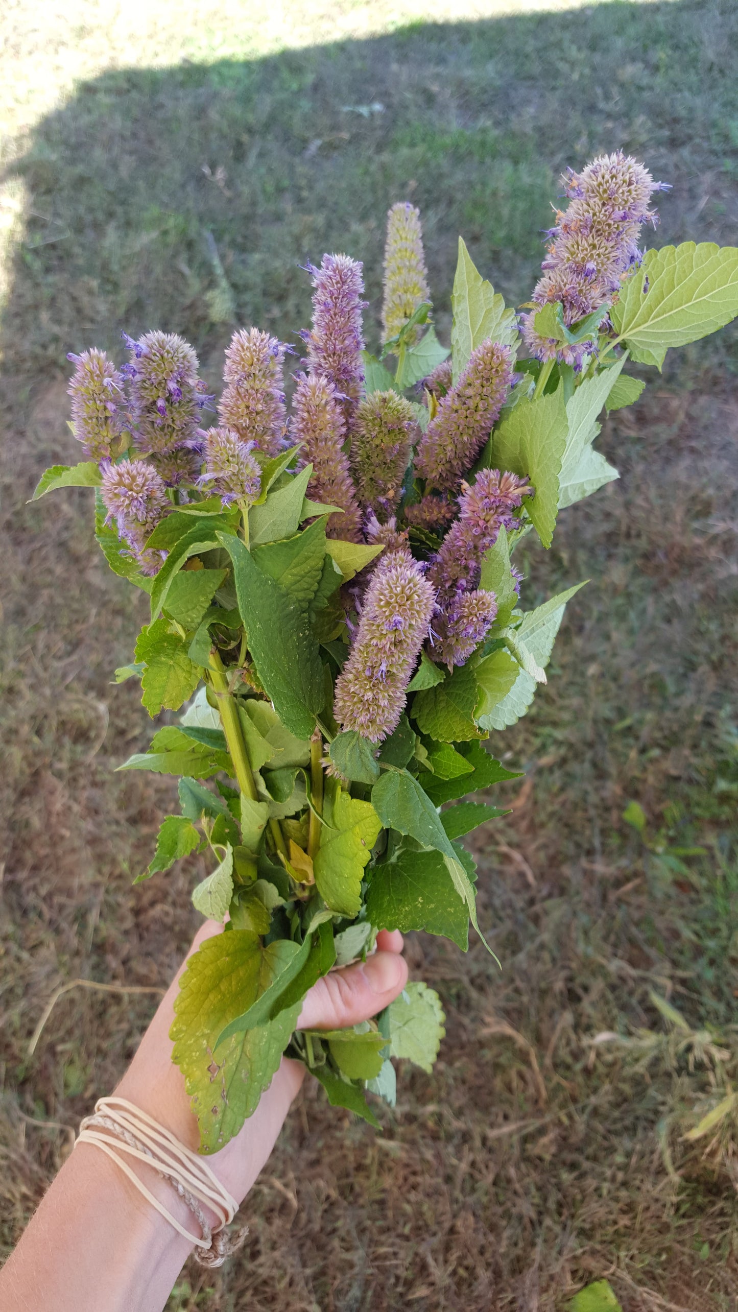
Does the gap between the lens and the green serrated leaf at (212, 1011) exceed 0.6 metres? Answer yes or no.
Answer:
No
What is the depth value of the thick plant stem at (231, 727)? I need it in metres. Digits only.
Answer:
0.32
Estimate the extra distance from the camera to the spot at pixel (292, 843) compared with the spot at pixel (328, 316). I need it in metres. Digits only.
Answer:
0.07
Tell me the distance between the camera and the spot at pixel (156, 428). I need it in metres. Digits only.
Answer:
0.27
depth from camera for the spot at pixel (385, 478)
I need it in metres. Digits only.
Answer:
0.28
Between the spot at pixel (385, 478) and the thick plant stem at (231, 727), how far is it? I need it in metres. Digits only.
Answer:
0.10
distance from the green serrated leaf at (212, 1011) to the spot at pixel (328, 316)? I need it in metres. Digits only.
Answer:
0.24
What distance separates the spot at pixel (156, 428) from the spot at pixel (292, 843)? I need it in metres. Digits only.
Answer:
0.16
